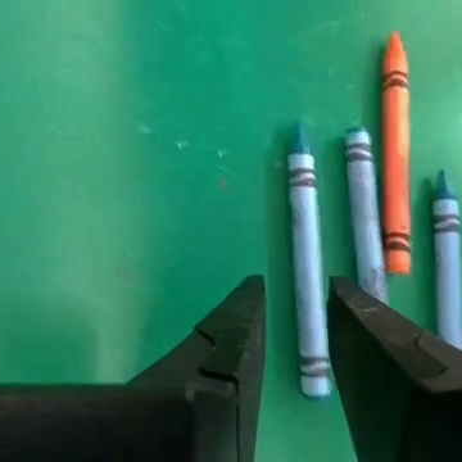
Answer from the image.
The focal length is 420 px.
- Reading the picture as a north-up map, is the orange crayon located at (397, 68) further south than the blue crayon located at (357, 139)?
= no
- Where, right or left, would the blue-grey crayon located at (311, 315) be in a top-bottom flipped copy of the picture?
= right
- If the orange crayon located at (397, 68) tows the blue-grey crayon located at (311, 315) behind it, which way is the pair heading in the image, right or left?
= right
